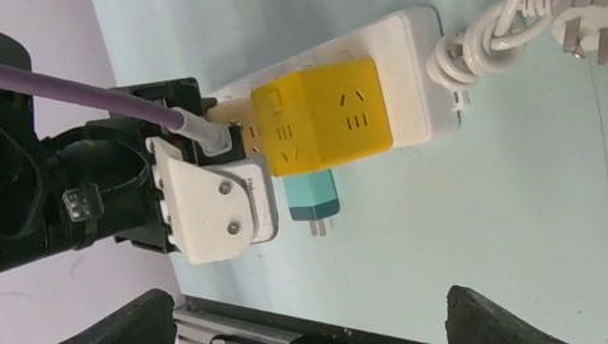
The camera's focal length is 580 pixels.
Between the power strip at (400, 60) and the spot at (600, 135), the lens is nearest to the spot at (600, 135).
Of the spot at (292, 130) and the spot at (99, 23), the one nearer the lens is the spot at (292, 130).
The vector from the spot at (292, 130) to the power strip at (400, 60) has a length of 7.6 centimeters.
